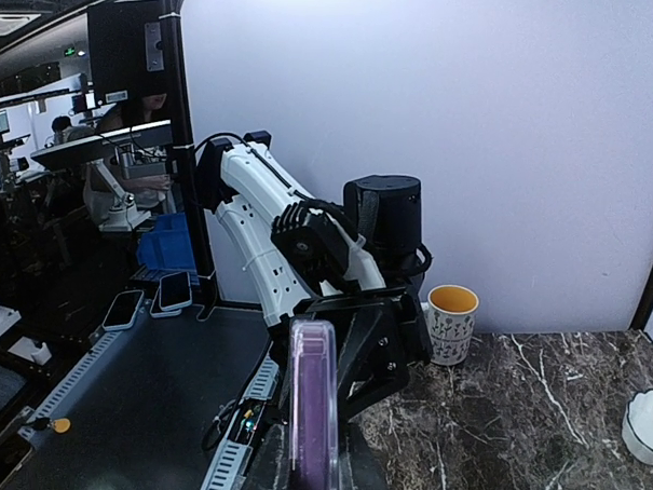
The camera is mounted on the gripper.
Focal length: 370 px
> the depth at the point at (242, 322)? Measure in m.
0.746m from the camera.
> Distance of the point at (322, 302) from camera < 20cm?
no
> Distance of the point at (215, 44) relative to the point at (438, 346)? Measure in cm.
Somewhere around 65.2cm.
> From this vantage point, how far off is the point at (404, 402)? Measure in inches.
Looks like 21.3in.
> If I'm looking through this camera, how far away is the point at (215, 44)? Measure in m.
Around 0.571m.
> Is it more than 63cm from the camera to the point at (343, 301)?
no
